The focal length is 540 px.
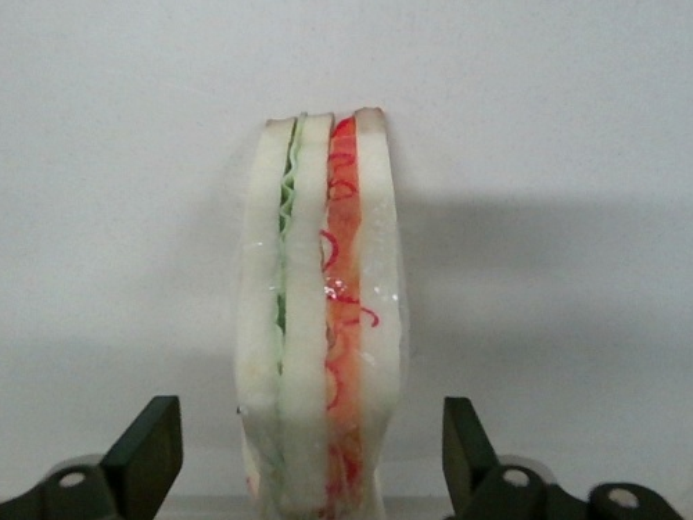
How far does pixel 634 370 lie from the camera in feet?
0.77

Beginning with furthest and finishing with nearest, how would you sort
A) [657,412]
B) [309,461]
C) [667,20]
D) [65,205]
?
[657,412] → [65,205] → [667,20] → [309,461]

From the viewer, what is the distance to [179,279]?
0.743 ft

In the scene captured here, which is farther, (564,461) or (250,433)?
(564,461)

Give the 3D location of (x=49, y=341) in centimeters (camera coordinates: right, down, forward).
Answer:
(-12.9, 3.5, 23.5)

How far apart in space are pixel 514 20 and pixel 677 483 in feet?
0.72

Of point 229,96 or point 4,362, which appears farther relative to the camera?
point 4,362

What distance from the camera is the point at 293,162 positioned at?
0.18 metres

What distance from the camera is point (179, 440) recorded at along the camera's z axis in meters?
0.16

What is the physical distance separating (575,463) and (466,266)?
10.9cm

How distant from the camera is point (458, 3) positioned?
0.20 metres

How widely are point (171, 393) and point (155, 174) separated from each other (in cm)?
9.7

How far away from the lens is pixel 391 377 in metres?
0.15

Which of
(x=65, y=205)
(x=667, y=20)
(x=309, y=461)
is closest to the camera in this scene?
(x=309, y=461)

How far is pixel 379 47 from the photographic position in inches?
7.86

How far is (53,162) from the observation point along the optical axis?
0.21m

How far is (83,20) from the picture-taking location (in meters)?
0.20

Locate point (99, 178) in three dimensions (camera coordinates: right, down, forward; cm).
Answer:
(-9.9, -3.3, 21.5)

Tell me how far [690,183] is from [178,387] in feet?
0.76

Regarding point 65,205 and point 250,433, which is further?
point 65,205

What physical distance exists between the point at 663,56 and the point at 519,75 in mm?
55

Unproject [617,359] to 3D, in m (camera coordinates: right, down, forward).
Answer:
(0.118, 0.043, 0.232)

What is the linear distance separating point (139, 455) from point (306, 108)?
0.443 feet
